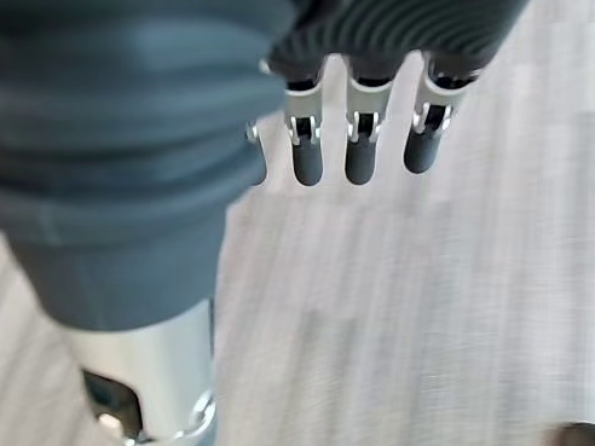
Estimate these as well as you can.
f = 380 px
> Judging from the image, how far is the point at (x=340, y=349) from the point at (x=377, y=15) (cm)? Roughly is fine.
about 55 centimetres
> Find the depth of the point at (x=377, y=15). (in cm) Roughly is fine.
about 7 centimetres
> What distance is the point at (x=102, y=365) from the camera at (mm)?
about 65 millimetres
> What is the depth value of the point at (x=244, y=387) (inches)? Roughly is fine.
about 23 inches
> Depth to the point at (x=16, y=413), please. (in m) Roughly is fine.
about 0.65 metres
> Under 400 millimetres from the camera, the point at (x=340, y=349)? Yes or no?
no
